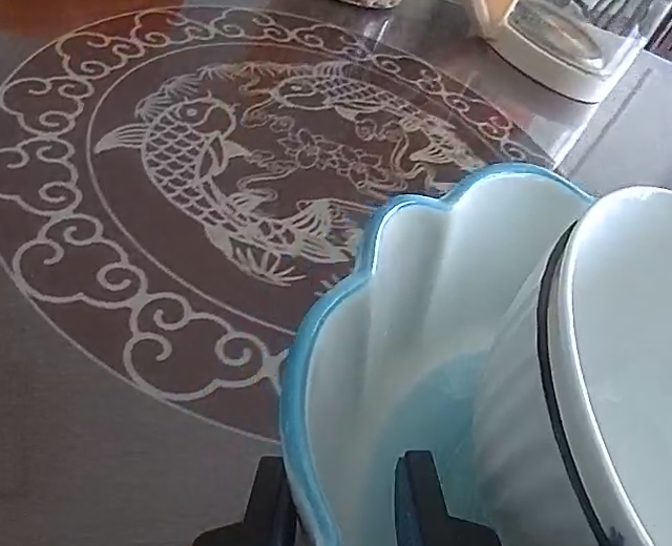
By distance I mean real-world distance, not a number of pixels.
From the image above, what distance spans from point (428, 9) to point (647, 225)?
0.463 metres

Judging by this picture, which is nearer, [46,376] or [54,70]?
[46,376]

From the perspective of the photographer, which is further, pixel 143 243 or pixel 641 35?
pixel 641 35

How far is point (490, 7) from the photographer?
1.702ft

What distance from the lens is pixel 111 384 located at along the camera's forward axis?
21.5cm

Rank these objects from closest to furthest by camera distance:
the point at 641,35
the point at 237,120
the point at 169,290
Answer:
the point at 169,290, the point at 237,120, the point at 641,35

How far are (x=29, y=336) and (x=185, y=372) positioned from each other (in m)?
0.059

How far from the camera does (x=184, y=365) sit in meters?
0.231

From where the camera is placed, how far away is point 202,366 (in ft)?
0.767

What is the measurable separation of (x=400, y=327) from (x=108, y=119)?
234mm

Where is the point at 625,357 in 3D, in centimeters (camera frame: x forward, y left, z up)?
(14.1, -6.8, -1.9)

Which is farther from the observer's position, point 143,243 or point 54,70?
point 54,70

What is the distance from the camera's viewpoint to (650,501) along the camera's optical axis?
0.123 m

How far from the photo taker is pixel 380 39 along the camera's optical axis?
0.466 meters

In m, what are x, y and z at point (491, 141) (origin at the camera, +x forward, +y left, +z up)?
(0.422, -0.104, 0.089)

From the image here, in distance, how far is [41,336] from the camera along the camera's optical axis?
21.6 cm

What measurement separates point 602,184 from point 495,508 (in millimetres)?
397

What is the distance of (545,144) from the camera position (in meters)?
0.451

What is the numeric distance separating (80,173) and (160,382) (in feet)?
0.367

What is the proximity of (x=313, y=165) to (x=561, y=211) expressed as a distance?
18.7cm

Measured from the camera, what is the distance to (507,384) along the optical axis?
105 mm

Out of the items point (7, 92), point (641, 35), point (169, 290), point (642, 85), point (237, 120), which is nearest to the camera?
point (169, 290)

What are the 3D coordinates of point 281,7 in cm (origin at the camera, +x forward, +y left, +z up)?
(44.8, 4.0, 19.5)
